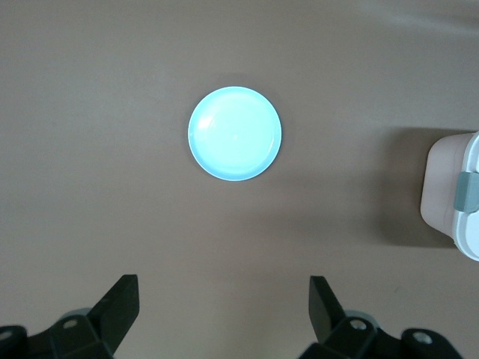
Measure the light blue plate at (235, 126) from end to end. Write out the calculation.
Actual size ≈ 18.5 cm
Opposite edges: (235, 87), (235, 180)
Apparent size = 180 − 87 = 93 px
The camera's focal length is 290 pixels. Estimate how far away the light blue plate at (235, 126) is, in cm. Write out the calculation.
Distance = focal length × actual size ÷ apparent size = 290 × 18.5 ÷ 93 = 57.7 cm
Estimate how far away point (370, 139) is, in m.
0.602
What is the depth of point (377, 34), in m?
0.572
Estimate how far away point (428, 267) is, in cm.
64.5
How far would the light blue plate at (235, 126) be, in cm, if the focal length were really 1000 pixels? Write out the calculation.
Distance = focal length × actual size ÷ apparent size = 1000 × 18.5 ÷ 93 = 198.9 cm
